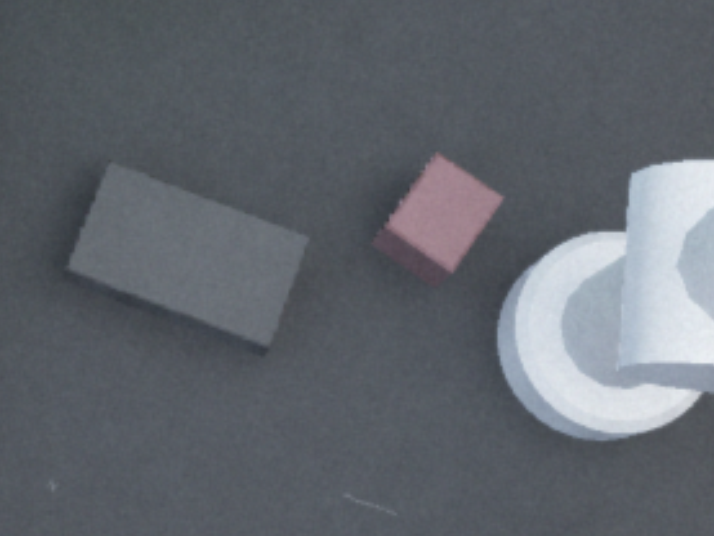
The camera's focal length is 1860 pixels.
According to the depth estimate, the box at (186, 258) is 661mm from the camera.
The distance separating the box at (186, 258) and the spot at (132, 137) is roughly 59mm.
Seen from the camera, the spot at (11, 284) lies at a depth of 675mm.
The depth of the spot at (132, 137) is 692mm.
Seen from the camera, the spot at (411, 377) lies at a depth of 692mm.
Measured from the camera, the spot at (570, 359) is 666mm away.
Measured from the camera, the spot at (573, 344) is 655mm away.
